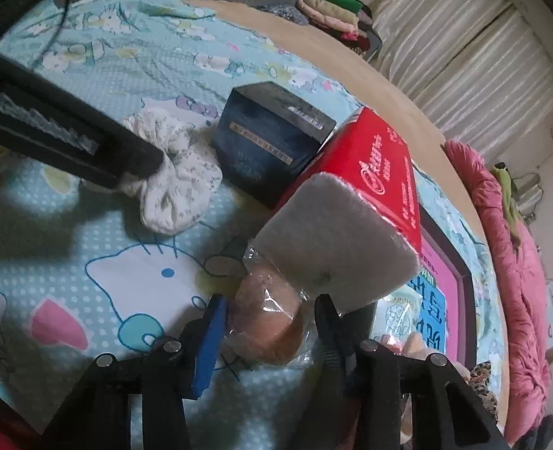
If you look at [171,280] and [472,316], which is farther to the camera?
[472,316]

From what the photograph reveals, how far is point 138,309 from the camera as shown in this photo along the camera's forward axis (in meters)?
0.10

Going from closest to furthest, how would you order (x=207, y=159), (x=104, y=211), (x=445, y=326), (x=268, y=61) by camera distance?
(x=104, y=211) < (x=207, y=159) < (x=445, y=326) < (x=268, y=61)

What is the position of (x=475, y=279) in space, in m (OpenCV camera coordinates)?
(0.431, 0.109, 0.373)

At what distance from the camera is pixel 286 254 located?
0.13m

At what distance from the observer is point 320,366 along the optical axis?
0.14 meters

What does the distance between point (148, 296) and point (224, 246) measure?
0.06m

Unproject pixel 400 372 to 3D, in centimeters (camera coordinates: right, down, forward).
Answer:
(4.3, 5.0, 6.3)

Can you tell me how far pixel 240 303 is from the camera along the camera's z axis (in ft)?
0.37

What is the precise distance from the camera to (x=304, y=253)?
0.12m

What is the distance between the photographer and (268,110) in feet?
0.49

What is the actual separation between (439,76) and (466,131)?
0.74 m

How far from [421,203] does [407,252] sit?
0.33 meters

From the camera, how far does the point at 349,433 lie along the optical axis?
0.08 meters

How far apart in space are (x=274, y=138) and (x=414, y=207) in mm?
101

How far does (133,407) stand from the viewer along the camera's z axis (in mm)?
75

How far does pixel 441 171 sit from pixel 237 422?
2.673 feet

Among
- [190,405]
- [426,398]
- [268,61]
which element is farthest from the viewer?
[268,61]

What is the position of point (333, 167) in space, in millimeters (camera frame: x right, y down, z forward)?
(25, -25, 100)

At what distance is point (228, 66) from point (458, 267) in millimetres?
460

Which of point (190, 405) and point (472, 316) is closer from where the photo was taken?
point (190, 405)

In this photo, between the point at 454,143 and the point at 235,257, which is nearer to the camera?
the point at 235,257

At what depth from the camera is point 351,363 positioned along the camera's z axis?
69 mm
